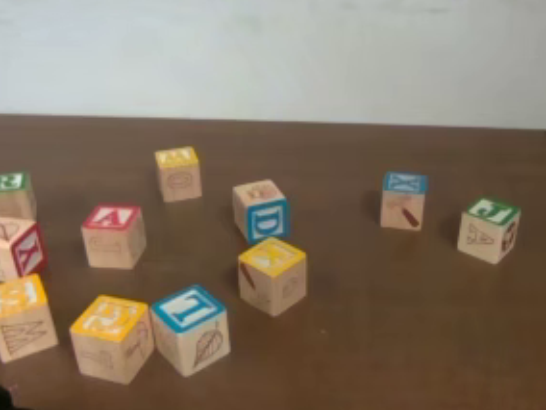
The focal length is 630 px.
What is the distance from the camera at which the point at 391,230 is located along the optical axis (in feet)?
1.51

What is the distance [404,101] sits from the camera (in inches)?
24.39

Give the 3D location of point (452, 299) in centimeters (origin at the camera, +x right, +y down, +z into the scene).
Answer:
(11.4, 6.0, 38.8)

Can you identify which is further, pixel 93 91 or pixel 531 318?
pixel 93 91

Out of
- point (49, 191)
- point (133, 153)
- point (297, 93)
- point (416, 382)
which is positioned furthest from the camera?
point (297, 93)

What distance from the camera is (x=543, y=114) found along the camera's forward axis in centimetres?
61.2

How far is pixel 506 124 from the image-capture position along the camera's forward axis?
621 mm

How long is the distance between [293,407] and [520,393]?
120mm

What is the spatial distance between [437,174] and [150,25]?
0.31 meters

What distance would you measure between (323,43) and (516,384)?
0.38 meters

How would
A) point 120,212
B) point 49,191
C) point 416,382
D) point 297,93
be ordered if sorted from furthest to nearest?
point 297,93, point 49,191, point 120,212, point 416,382

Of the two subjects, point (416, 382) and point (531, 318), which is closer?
point (416, 382)

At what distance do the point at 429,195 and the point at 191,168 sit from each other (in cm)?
19.3

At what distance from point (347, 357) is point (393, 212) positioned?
144mm

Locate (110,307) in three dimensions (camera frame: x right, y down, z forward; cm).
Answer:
(-8.7, 5.5, 34.6)

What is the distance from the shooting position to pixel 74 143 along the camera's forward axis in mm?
602

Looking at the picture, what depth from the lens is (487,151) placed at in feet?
1.89

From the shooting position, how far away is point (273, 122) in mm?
642

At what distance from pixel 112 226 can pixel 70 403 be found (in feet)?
0.41

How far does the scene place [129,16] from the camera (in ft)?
1.98

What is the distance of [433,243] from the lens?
0.44 metres

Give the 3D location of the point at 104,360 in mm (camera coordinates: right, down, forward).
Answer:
(-87, 81, 334)

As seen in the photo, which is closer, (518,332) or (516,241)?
(518,332)
